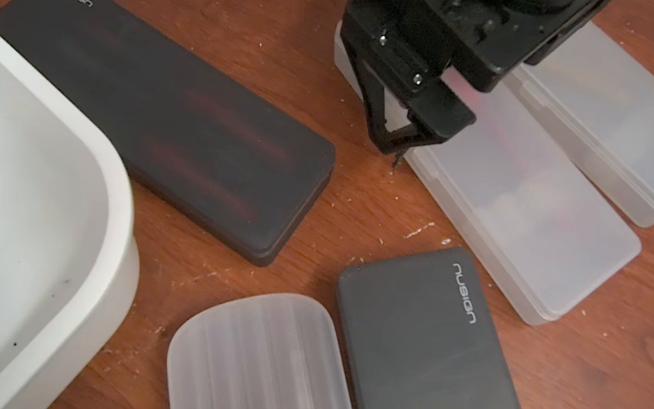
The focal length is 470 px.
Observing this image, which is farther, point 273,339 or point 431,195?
point 431,195

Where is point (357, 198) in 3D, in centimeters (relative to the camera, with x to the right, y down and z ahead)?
(1.7, -0.2, 26.3)

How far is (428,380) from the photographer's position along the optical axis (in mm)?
201

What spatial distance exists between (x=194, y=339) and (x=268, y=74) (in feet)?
0.51

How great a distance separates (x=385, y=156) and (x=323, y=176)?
0.167 ft

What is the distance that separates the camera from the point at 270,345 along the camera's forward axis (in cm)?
21.0

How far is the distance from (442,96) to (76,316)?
161mm

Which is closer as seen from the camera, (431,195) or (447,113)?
(447,113)

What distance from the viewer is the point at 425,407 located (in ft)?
0.64

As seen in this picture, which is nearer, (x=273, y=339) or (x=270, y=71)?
(x=273, y=339)

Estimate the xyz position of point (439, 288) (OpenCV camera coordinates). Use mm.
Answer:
(53, 38, 219)

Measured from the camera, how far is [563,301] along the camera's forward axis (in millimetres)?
224

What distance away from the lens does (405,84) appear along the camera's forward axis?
0.651ft

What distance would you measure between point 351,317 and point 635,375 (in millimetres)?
155

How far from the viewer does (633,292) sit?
0.26 m

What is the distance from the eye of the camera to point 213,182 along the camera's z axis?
0.24m

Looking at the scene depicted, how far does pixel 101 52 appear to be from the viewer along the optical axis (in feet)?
0.86

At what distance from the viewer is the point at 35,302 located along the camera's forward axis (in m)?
0.22

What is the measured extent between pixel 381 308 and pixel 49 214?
17.0 centimetres

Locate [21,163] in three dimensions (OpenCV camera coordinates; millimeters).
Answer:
(-155, -19, 243)

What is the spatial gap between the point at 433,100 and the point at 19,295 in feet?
0.68
